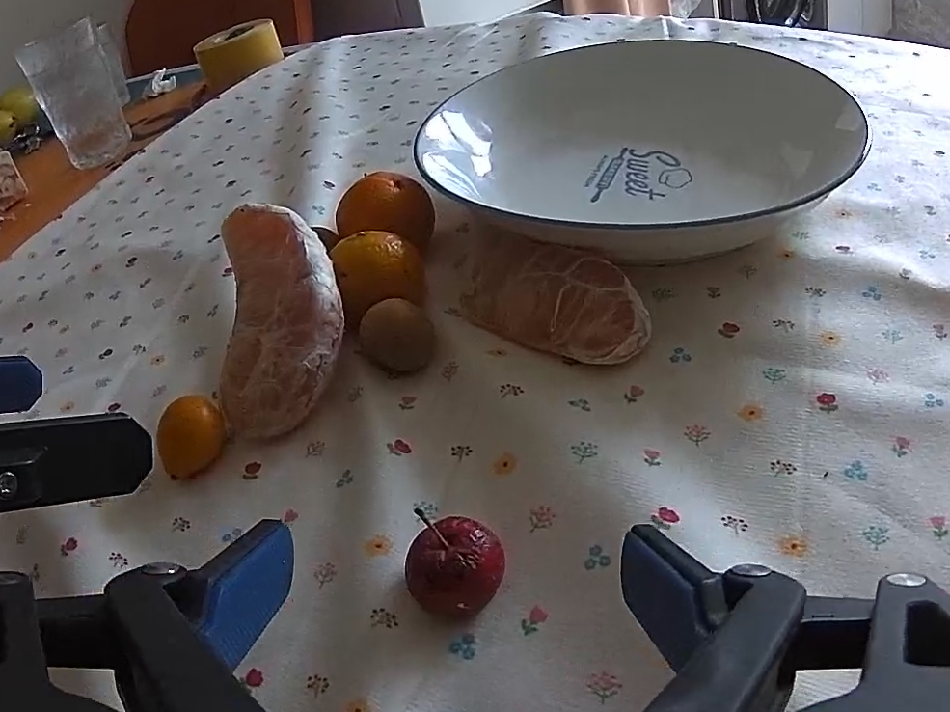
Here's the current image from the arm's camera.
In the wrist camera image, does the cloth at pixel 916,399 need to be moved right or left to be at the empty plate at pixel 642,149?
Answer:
Left
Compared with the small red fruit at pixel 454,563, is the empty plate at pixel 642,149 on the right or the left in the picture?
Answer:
Right
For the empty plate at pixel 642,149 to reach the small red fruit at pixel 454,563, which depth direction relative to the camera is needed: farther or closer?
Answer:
Closer
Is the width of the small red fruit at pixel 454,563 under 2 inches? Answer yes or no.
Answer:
Yes
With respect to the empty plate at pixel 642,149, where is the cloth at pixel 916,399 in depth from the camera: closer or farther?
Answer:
Closer
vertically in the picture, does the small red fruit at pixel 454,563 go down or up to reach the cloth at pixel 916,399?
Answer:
Up
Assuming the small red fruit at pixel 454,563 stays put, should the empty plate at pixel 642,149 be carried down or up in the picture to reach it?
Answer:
Down
